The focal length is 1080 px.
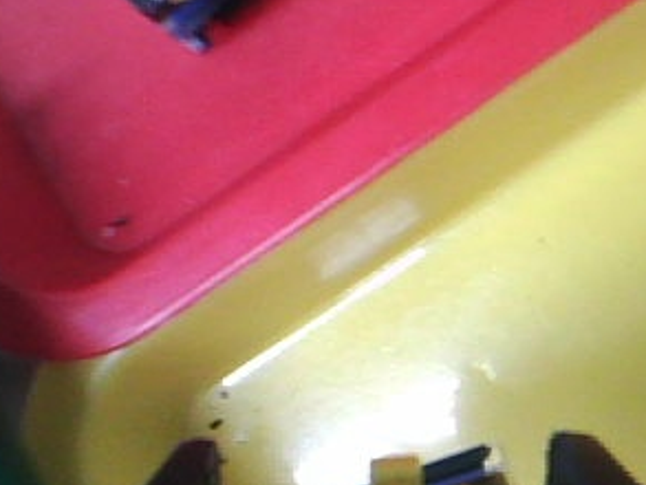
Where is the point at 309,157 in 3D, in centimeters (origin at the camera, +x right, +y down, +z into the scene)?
(-0.3, -1.7, 21.7)

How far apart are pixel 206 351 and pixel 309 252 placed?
0.03 m

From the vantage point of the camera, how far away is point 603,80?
0.22 m

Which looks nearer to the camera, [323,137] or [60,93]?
[323,137]

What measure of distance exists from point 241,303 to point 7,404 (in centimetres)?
4.9

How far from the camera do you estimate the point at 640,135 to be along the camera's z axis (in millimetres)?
230

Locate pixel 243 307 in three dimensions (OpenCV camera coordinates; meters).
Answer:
(-0.017, 0.014, 0.228)

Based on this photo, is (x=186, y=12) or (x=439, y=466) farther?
(x=186, y=12)

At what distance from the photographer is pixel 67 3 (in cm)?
26.9

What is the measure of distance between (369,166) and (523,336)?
53 millimetres

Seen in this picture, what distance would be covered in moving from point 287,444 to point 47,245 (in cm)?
6.9

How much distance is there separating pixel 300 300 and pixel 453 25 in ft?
0.23

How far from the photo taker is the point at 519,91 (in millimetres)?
210

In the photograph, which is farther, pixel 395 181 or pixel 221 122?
pixel 221 122

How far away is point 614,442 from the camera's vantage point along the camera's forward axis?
0.740ft

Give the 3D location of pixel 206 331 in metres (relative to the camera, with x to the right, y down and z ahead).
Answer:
(-0.024, 0.019, 0.229)

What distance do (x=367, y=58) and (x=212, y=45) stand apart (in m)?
0.04

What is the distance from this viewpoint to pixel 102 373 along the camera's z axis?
222 mm

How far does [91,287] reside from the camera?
22.6cm

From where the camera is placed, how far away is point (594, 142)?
0.23m

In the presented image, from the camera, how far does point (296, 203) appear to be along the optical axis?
0.22m

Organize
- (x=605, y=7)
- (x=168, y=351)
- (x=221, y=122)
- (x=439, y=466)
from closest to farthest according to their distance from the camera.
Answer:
(x=439, y=466) → (x=605, y=7) → (x=168, y=351) → (x=221, y=122)

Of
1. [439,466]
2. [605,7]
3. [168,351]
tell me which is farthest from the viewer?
[168,351]
